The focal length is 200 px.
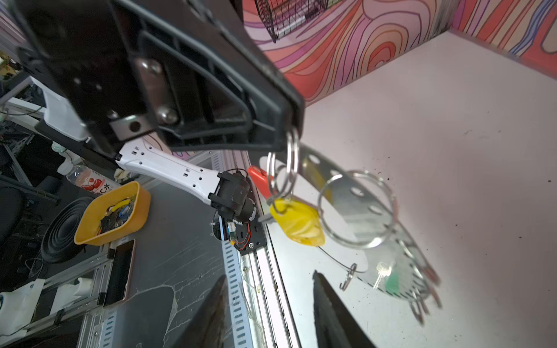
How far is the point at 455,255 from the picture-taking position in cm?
34.4

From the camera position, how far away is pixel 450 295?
322 mm

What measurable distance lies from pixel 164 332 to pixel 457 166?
2.410 ft

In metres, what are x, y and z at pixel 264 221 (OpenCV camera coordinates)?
(-0.006, 0.117, 0.502)

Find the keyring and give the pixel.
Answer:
(355,199)

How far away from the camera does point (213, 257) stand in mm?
502

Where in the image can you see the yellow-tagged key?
(296,222)

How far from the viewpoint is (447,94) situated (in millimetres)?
499

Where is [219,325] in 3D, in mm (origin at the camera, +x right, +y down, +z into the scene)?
(-18, 56, 77)

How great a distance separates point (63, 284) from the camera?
2.126 feet

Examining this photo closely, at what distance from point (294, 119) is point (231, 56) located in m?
0.027

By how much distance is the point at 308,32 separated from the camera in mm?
556

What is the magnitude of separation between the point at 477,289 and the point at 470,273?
2.2 cm

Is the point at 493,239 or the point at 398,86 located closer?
the point at 493,239

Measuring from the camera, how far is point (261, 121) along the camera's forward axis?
6.1cm

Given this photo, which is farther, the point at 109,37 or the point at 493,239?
the point at 493,239

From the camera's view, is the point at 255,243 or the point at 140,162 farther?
the point at 255,243

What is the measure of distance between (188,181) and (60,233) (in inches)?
44.76

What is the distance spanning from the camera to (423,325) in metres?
0.316
